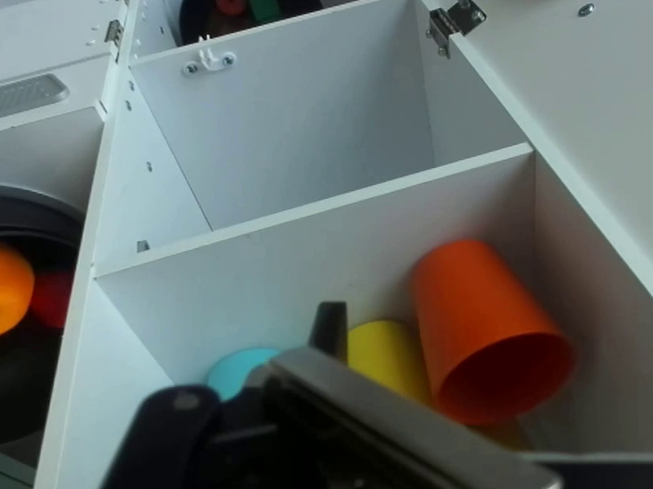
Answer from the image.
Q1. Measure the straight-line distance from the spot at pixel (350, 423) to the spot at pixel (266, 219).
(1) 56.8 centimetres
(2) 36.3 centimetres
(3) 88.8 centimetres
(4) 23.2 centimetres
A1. (4)

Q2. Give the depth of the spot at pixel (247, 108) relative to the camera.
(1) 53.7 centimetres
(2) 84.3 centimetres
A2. (1)

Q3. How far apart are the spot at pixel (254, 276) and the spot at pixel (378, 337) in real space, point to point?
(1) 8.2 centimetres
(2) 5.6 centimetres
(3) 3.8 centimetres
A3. (1)

